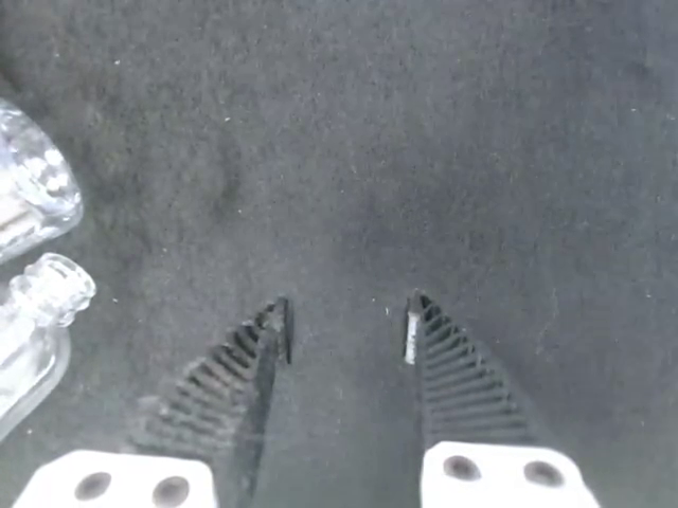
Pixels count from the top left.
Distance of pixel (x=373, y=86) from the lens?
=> Approximately 16.8 centimetres.
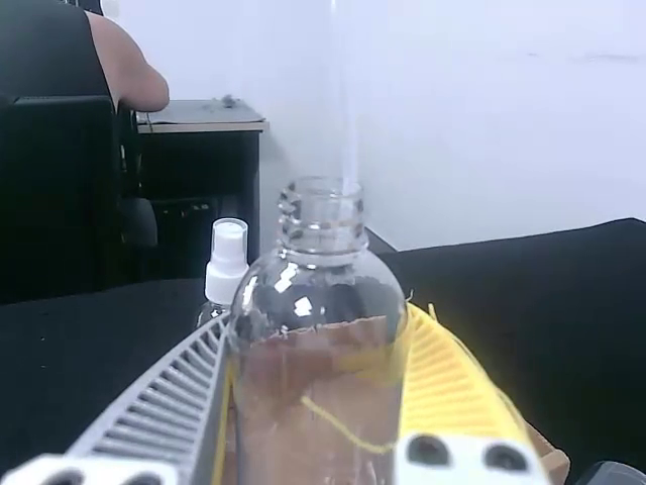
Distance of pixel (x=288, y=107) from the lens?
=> Approximately 196.7 centimetres.
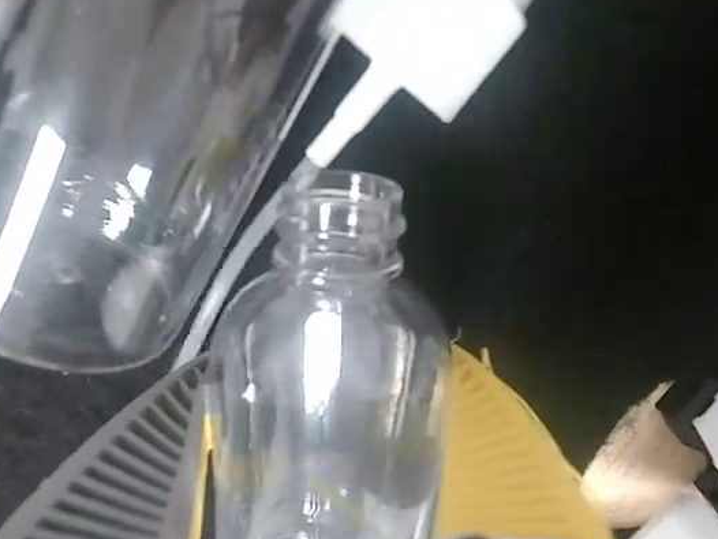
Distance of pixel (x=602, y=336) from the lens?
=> Approximately 13.3 centimetres.
